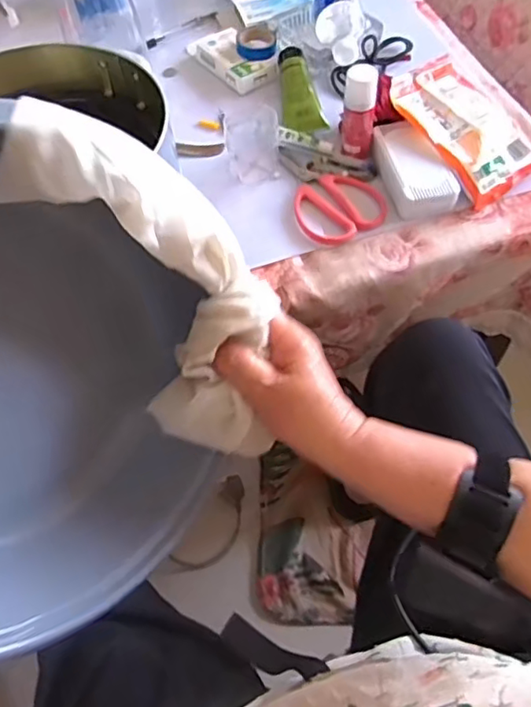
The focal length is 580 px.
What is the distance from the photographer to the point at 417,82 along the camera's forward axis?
709mm

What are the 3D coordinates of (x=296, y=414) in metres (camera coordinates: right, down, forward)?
(0.020, 0.039, 0.379)

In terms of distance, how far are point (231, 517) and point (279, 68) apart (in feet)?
2.244

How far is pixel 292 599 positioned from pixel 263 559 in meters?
0.073

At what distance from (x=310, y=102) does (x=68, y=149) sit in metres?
0.532

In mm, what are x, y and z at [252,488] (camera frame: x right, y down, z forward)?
(-22, 224, 976)

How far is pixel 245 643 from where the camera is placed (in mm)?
510

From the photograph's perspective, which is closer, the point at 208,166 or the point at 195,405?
the point at 195,405

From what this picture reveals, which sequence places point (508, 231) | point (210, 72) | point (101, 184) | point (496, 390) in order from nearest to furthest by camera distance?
point (101, 184) → point (496, 390) → point (508, 231) → point (210, 72)

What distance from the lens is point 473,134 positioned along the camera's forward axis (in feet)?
2.196

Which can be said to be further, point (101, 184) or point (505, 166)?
point (505, 166)

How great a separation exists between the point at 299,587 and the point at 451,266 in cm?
54.6

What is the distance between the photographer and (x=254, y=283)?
0.373 metres

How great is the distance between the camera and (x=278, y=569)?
0.915 meters

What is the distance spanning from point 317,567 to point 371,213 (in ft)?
1.818

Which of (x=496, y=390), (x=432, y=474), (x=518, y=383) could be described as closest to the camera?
(x=432, y=474)

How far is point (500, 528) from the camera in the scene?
1.139 ft

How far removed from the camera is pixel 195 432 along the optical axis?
1.299 feet

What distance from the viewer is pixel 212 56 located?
2.646ft

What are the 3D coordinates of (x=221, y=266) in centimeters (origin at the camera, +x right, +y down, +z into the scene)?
(-2.7, -5.3, 35.4)

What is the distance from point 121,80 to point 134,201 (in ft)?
1.441

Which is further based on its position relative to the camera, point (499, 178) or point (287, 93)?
point (287, 93)

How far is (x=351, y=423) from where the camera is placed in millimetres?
379
